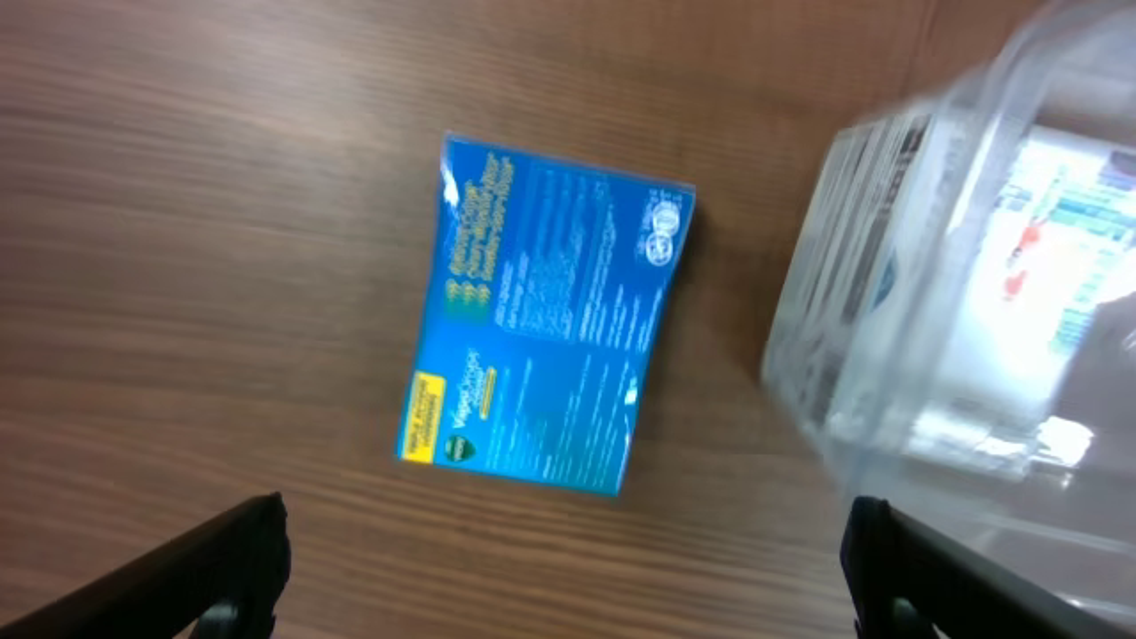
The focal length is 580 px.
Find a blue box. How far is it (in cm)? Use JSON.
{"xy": [561, 231], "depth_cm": 18.5}
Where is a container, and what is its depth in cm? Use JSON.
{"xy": [948, 366], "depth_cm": 18.8}
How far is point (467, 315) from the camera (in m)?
0.189
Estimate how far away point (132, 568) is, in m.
0.068
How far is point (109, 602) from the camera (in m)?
0.060
